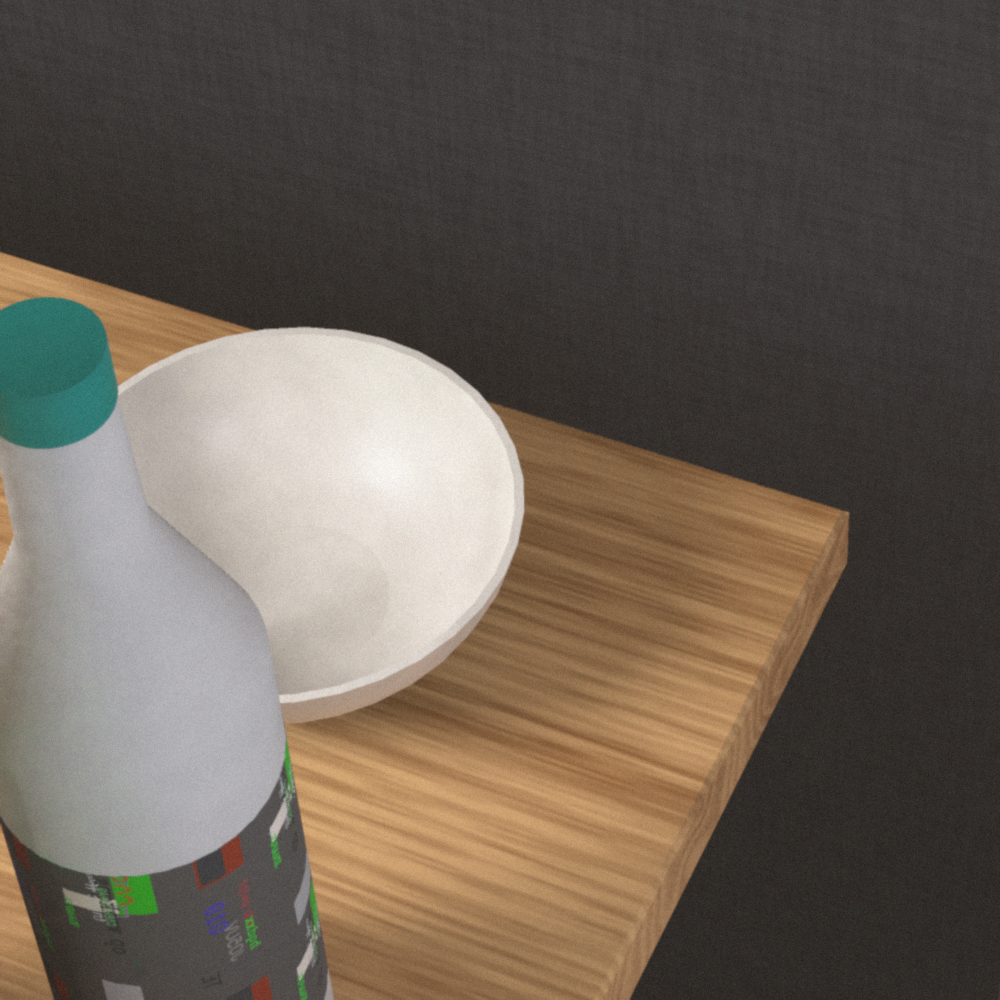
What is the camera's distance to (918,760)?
155.9 centimetres

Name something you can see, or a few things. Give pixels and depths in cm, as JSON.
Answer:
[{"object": "bottle", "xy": [134, 712], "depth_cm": 76.6}]

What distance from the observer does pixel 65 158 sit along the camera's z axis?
1503 mm

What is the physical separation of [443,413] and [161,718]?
0.296m

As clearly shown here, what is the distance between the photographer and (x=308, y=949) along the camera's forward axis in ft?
2.878

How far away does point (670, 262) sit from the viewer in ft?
4.506

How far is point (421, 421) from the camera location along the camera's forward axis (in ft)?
3.460

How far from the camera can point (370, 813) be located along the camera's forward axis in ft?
3.257

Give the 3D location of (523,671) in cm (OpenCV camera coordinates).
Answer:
(0.7, 5.4, 102.4)

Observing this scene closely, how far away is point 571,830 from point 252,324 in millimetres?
596

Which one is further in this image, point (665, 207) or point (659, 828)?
point (665, 207)

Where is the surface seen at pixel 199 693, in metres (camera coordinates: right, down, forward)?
(-0.071, 0.046, 0.774)

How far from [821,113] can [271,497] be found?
0.322 metres

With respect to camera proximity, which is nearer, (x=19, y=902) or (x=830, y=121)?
(x=19, y=902)

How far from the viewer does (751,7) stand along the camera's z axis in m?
1.245

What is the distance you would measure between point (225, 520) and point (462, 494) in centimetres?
8.1

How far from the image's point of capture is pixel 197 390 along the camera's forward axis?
1.060 metres

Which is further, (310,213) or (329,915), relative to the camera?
(310,213)
